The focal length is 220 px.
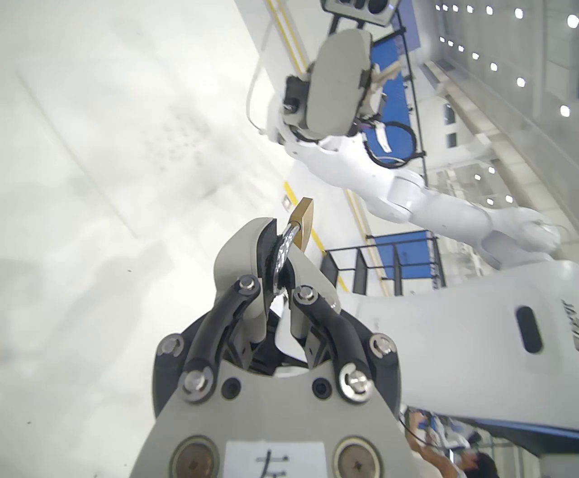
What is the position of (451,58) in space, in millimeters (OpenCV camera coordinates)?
(4145, -4402, 4807)

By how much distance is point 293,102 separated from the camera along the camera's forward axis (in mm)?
173

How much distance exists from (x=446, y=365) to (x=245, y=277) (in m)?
0.418

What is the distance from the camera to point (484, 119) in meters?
4.445

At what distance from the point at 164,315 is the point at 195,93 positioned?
34.7 cm

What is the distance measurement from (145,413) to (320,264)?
222.1 cm

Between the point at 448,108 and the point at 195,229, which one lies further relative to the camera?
the point at 448,108

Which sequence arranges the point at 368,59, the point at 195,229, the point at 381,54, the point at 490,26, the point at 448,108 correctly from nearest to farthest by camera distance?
the point at 368,59, the point at 195,229, the point at 381,54, the point at 490,26, the point at 448,108

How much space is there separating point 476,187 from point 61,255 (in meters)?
6.605

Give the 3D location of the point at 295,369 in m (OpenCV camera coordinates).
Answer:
(0.032, 0.311, 0.508)

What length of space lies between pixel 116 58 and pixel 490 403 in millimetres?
686

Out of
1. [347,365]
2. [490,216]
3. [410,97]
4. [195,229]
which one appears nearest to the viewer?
[347,365]

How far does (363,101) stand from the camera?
125 millimetres

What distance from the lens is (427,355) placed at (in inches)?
14.03

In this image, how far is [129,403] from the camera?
0.748 feet

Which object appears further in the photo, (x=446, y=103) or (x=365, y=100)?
(x=446, y=103)

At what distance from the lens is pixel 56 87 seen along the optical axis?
0.634 ft

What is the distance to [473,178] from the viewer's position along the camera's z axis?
15.748 feet

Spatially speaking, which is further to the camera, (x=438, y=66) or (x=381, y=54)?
(x=438, y=66)

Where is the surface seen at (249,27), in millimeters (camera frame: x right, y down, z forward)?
(-280, -1834, 1778)

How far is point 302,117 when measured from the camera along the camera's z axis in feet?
0.601

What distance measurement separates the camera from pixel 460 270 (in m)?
4.034

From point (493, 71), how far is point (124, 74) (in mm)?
6868
